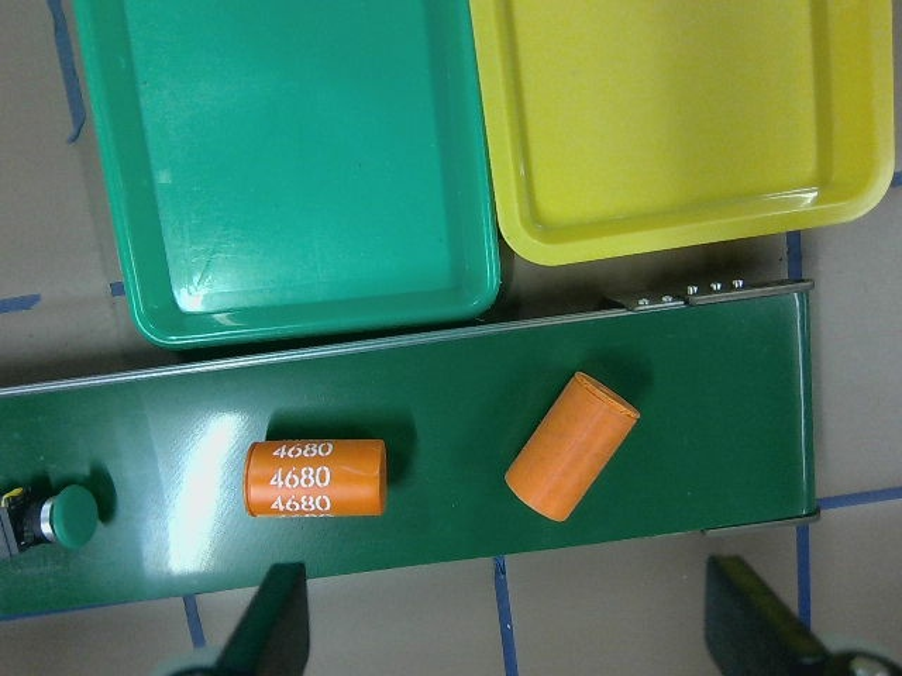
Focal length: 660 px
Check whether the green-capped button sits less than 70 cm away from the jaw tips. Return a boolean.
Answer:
true
